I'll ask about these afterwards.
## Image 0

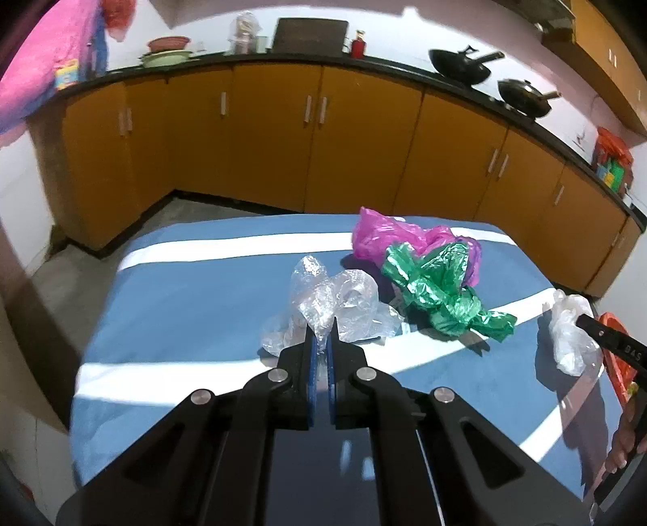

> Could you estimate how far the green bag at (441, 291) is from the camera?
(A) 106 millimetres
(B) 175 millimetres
B
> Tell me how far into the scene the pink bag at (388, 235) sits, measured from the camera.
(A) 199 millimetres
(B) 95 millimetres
A
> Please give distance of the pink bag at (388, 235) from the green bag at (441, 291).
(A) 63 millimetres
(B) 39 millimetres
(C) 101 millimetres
A
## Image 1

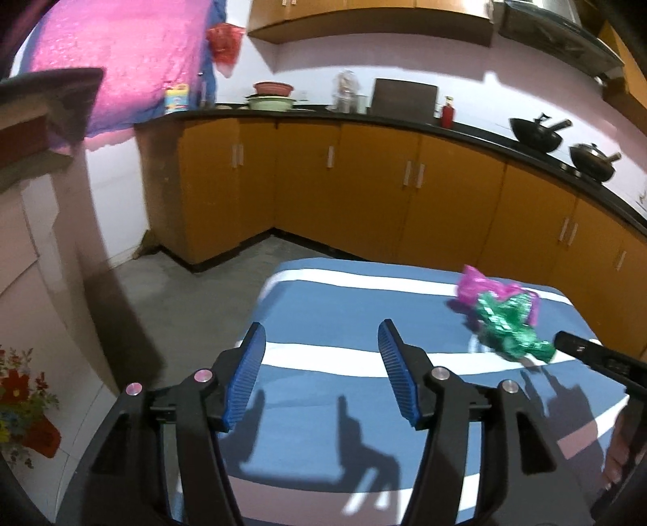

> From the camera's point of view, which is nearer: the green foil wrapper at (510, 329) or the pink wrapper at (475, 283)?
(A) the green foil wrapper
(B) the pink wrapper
A
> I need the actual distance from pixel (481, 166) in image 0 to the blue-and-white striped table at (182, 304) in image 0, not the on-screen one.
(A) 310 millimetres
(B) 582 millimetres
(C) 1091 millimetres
C
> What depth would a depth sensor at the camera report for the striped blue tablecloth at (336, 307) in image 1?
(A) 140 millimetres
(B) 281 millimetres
B
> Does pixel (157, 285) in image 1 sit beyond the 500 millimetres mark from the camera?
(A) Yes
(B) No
A
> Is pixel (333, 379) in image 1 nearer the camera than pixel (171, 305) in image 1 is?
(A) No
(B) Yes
B
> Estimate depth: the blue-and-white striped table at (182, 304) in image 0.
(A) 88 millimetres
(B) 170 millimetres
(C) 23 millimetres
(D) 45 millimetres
B
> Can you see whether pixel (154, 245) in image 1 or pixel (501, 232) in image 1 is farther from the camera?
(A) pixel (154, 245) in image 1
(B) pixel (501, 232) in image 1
A
